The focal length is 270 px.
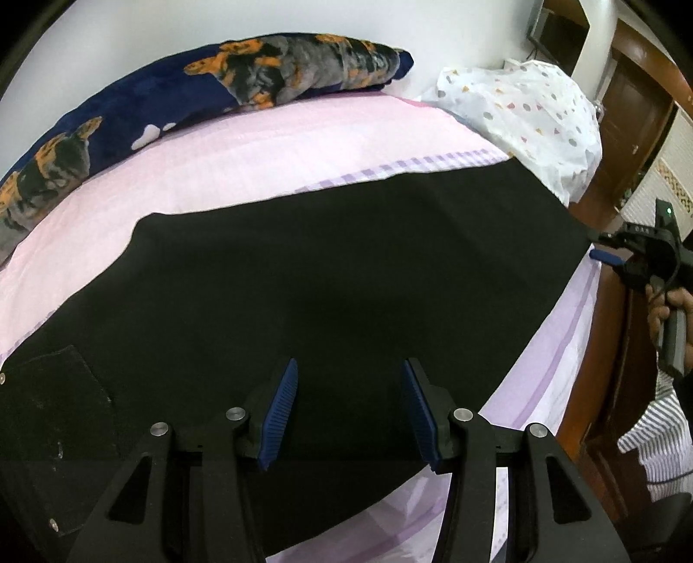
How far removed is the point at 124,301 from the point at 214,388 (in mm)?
87

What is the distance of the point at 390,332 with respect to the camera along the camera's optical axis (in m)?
0.151

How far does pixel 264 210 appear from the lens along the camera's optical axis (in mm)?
195

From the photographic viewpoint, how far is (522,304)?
177 mm

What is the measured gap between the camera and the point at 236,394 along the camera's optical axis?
11.8cm

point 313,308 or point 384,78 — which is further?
point 384,78

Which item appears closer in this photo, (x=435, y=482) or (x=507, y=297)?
(x=435, y=482)

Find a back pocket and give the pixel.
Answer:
[52, 389]

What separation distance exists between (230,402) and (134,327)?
0.078m

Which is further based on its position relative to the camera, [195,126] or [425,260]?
[195,126]

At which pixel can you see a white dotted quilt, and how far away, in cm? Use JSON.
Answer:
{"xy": [519, 103], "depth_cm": 56.9}

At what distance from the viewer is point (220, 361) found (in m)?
0.127

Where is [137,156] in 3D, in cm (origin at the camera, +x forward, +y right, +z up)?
(25.0, -29.3, 19.1)

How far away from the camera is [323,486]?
10.2 cm

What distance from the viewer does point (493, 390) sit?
137 mm

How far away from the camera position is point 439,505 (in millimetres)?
109

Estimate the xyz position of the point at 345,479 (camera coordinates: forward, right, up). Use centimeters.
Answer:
(10.6, -0.1, -8.9)

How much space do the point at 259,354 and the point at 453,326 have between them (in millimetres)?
115

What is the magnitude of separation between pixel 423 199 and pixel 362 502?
0.229m

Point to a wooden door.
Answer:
[627,108]
